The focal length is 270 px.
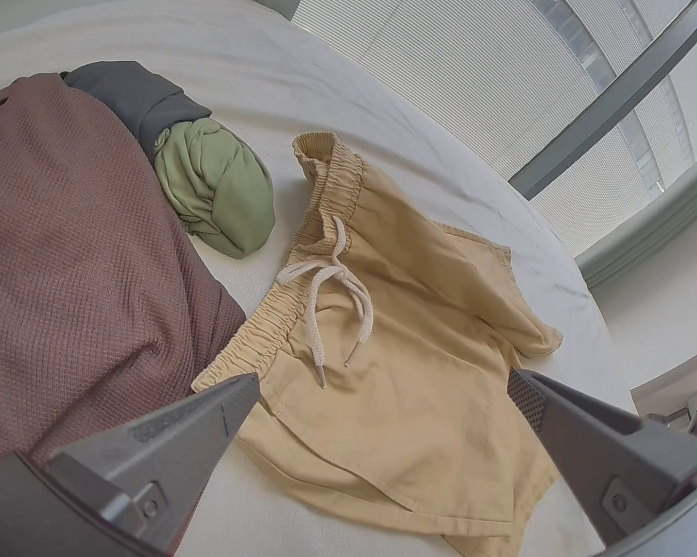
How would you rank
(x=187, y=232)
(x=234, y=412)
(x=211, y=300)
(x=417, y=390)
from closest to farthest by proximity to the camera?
(x=234, y=412) < (x=211, y=300) < (x=187, y=232) < (x=417, y=390)

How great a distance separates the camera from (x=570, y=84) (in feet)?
2.497

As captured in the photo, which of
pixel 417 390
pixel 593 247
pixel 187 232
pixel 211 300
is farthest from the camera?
pixel 593 247

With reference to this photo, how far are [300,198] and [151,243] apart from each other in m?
0.164

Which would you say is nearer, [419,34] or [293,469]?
[293,469]

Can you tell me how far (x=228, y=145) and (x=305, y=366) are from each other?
19.0 centimetres

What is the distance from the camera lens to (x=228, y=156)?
19.7 cm

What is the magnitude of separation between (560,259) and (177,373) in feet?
3.883

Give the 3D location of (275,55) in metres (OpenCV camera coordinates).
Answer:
(-0.172, -0.468, 0.446)

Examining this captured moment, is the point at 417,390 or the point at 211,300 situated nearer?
the point at 211,300

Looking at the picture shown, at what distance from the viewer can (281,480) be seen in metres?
0.148

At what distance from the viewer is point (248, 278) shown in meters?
0.211

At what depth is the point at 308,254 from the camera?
8.96 inches

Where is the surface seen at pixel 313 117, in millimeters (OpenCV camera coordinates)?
(-61, -256, 379)

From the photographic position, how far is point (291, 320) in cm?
19.8

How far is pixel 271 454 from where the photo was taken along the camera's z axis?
14.4 centimetres

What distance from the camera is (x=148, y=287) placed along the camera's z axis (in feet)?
0.451

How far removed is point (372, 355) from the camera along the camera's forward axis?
9.04 inches

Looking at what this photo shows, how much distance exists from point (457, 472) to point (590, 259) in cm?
177.5

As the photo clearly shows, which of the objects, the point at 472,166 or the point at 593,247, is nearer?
the point at 472,166

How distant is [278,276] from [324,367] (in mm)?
78

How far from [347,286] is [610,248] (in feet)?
6.037

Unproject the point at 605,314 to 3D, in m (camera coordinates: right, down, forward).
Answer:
(1.758, 0.316, 1.358)
